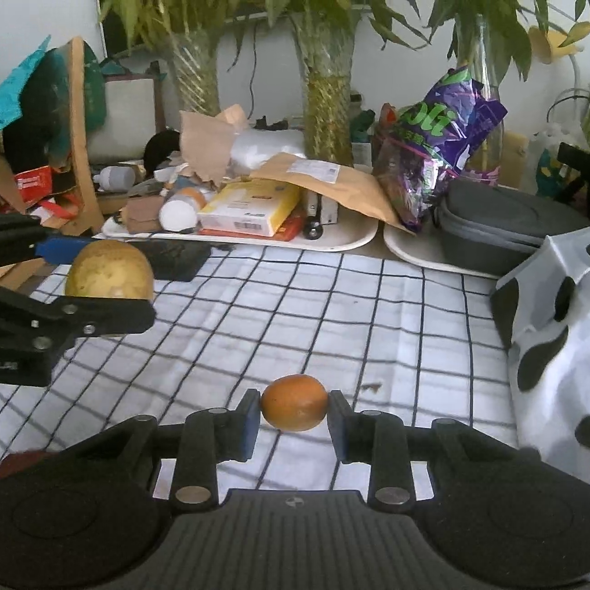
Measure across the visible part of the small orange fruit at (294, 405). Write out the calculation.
Actual size ≈ 2.5 cm
Edges: (294, 375), (294, 432)
Size in pixels = 432 − 375 = 57 px
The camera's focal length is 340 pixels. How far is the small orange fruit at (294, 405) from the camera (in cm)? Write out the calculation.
Depth = focal length × actual size / size in pixels = 340 × 2.5 / 57 = 14.9 cm
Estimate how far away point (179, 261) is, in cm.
39.9
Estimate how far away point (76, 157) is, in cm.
71.0
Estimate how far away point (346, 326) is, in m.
0.31
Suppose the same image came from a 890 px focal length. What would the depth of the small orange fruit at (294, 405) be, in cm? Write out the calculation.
Depth = focal length × actual size / size in pixels = 890 × 2.5 / 57 = 39.0 cm
